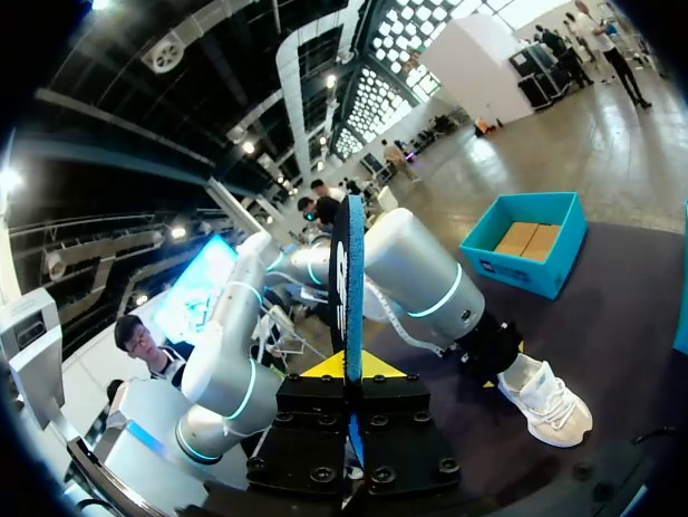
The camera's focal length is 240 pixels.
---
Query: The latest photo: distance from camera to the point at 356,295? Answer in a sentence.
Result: The range from the camera to the point at 356,295 is 0.3ft.
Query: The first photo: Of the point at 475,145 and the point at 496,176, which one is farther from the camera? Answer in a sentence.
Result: Between the point at 496,176 and the point at 475,145, the one lying at greater depth is the point at 475,145.
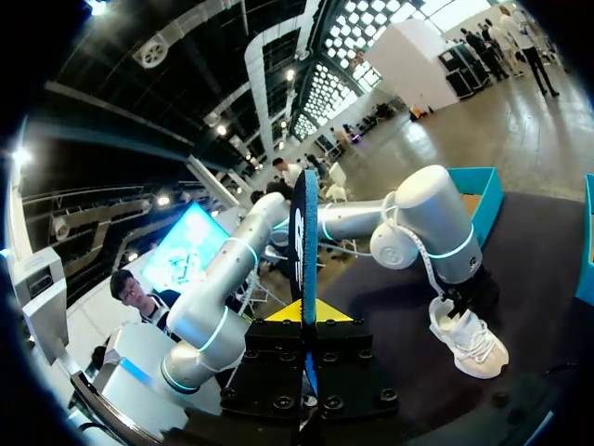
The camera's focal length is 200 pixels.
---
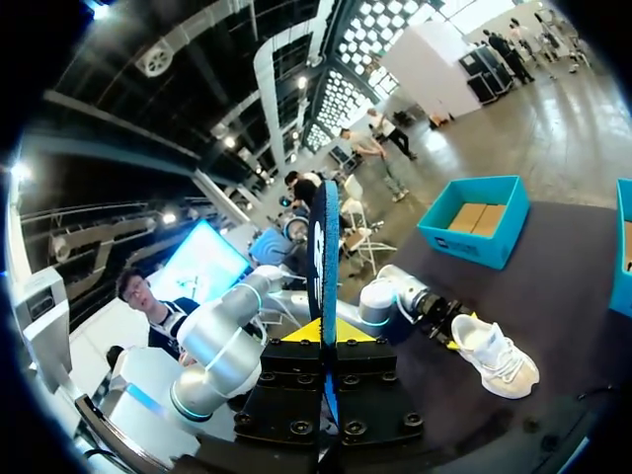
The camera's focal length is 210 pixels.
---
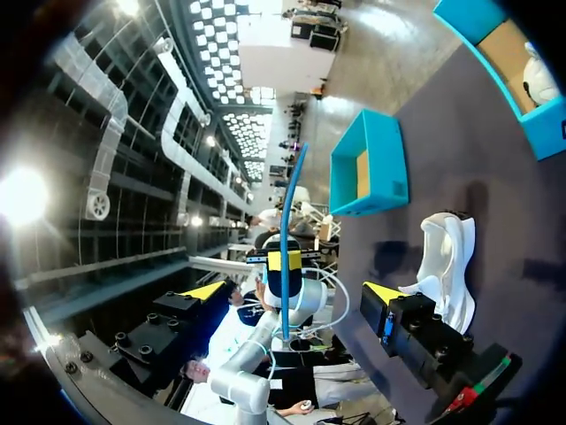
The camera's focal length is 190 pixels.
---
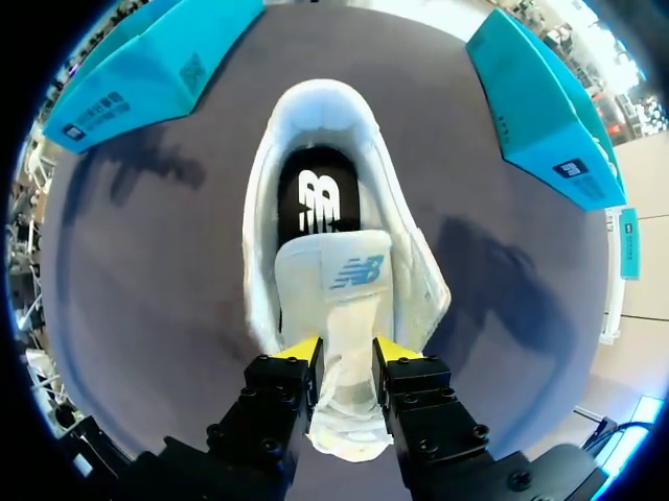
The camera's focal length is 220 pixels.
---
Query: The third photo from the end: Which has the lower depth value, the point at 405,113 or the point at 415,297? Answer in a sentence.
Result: Looking at the point at 405,113 and the point at 415,297, the camera sits closer to the point at 415,297.
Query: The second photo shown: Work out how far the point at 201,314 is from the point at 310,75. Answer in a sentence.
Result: The estimated distance from the point at 310,75 to the point at 201,314 is 28.0ft.
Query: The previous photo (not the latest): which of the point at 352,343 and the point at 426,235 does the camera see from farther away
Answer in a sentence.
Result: Of the pair the point at 352,343 and the point at 426,235, the one farther out is the point at 352,343.
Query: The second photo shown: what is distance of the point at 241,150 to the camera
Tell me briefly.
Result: The point at 241,150 sits 23.2ft from the camera.
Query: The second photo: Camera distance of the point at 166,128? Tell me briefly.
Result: The depth of the point at 166,128 is 12.5ft.
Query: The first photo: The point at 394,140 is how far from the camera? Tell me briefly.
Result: The point at 394,140 appears at a camera distance of 23.1ft.
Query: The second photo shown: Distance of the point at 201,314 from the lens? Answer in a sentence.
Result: Looking through the camera, the point at 201,314 is about 1.0ft away.
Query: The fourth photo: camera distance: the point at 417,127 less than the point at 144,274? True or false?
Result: True.
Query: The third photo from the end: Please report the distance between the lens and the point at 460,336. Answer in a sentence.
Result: Along the camera's viewing axis, the point at 460,336 is 1.3ft out.
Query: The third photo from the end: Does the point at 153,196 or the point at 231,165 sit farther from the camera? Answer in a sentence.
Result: In terms of distance to the camera, between the point at 153,196 and the point at 231,165 the larger belongs to the point at 231,165.
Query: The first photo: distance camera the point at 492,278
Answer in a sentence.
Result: Looking through the camera, the point at 492,278 is about 2.3ft away.
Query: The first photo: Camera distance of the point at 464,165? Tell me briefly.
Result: The point at 464,165 sits 13.9ft from the camera.
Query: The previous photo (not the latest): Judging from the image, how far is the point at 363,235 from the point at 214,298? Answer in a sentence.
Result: The point at 363,235 and the point at 214,298 sit about 2.5ft from each other.
